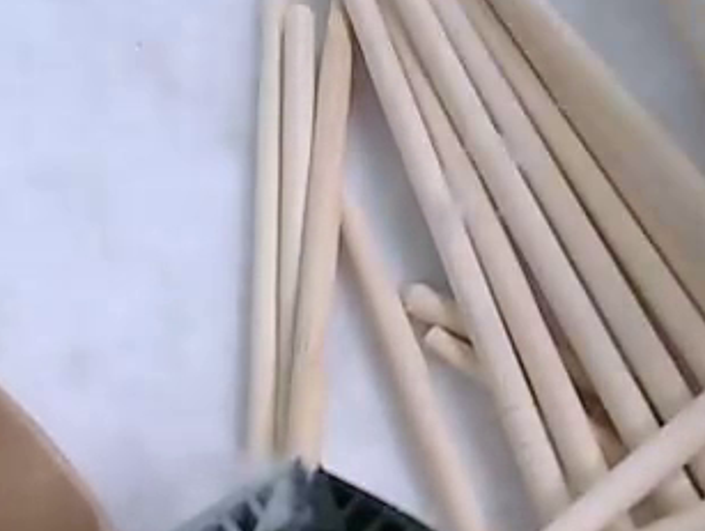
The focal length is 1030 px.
Which one is closer up, the surface at <315, 348> or the surface at <63, 143>?
Options: the surface at <315, 348> | the surface at <63, 143>
-> the surface at <315, 348>
What is the true 3D distance from the surface at <212, 371> to the surface at <315, 348>? A rough figure will do.
-> 20mm.
Tell me the distance from the viewpoint to the surface at <67, 274>.
Options: 258mm | 130mm | 364mm | 183mm
-> 183mm
